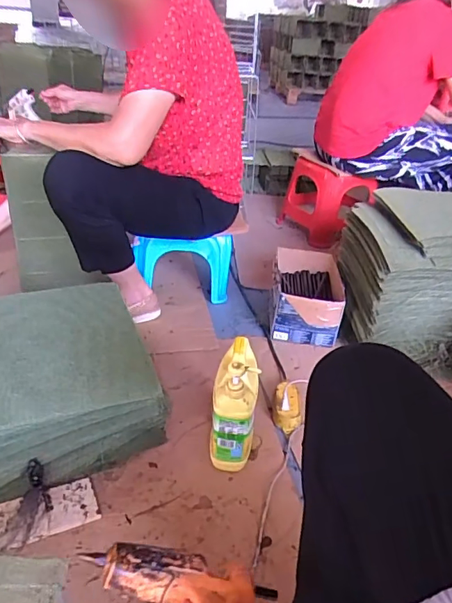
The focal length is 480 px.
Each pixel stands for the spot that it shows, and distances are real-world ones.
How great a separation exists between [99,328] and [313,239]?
112.3 cm

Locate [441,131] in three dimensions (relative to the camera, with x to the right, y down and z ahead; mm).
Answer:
(698, -549, 1558)

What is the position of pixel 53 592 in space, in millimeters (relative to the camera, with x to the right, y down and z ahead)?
(-159, 267, 442)

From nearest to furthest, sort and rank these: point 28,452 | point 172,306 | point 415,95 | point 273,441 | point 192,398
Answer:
point 28,452 < point 273,441 < point 192,398 < point 172,306 < point 415,95

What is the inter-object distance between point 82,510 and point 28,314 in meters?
0.36

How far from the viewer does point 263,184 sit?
2234mm

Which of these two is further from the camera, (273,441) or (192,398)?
(192,398)

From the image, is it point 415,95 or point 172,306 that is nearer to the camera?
point 172,306

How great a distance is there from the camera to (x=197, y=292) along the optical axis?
4.735 feet

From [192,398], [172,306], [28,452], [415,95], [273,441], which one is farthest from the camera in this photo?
[415,95]

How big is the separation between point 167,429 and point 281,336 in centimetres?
41.0

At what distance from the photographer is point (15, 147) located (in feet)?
3.49

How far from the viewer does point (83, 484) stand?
32.73 inches

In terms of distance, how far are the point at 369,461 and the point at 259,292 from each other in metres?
1.03

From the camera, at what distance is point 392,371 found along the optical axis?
47.7cm

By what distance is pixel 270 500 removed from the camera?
2.746 feet

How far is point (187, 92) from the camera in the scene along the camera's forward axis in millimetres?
999

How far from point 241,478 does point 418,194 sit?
2.728 ft

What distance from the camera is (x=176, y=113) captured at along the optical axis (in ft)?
3.39

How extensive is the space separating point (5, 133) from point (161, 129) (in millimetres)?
328

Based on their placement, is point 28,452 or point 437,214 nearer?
point 28,452

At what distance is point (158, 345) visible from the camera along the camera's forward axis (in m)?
1.19

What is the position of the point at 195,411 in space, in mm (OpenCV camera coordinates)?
(-64, 232, 1011)
